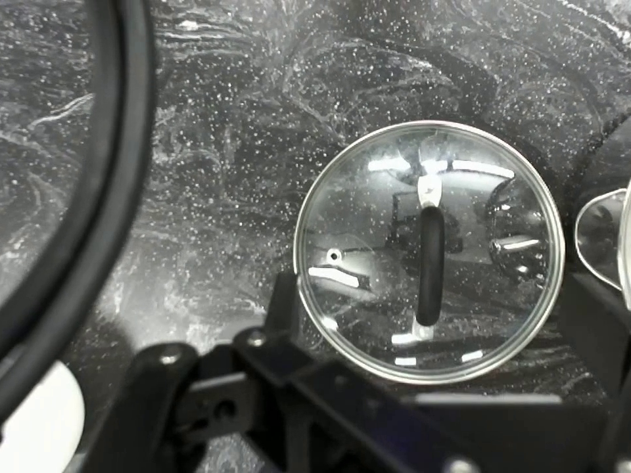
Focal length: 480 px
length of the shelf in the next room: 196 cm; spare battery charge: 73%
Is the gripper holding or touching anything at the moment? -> It doesn't appear to be holding anything, though one of its dark parts reaches close to the rim of the glass lid.
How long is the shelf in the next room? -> The shelf in the next room is 196 cm long.
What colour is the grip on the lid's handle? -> The grip on the lid's handle is black.
Please report the distance between the lens and pixel [497, 119]. -> 29.6 cm
camera to pixel [234, 308] distance pls -> 33.9 cm
Is pixel [361, 446] farther from the camera than the tabletop at [223, 165], or is it the other way around? -> The tabletop at [223, 165]
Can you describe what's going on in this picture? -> A camera looks down on a dark, speckled and swirled surface where a round glass lid with a metal rim lies. Black mechanical parts fill the bottom of the view and thick black cables curve down the left side. A white rounded object is partly visible at the lower left, and part of another shiny item shows at the right edge.
